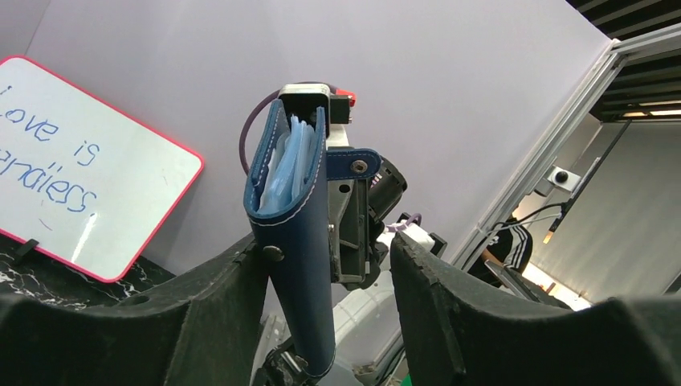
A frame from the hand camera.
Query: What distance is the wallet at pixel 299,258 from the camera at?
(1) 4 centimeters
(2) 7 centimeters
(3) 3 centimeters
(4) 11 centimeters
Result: 4
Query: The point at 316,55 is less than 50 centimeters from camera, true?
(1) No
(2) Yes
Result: 1
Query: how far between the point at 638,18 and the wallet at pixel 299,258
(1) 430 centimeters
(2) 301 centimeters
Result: 2
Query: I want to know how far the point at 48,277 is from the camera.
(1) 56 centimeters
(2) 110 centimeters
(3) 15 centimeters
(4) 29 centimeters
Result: 1
